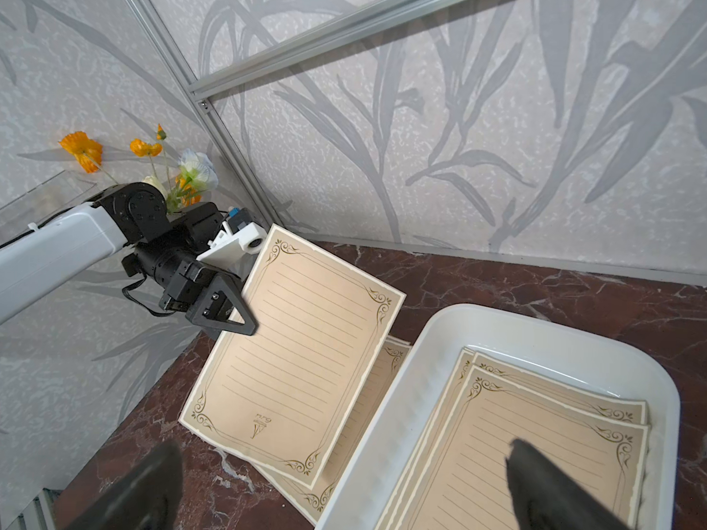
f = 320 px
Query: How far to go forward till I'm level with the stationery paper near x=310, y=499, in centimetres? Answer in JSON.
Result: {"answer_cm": 19.1}
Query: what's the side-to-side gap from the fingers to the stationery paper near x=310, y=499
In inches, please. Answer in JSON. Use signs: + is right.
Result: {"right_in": -1.8}
